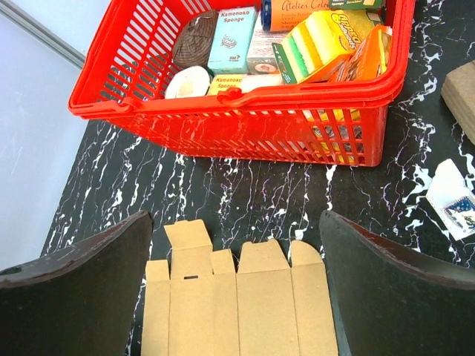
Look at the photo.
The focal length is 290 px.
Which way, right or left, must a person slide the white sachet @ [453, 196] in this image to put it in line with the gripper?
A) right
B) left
B
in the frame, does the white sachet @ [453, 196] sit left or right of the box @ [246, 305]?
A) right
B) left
A
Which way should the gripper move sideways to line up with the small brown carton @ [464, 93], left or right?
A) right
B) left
A
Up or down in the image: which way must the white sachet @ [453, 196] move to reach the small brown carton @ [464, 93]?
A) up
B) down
A
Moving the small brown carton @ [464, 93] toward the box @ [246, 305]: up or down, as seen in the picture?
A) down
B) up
A
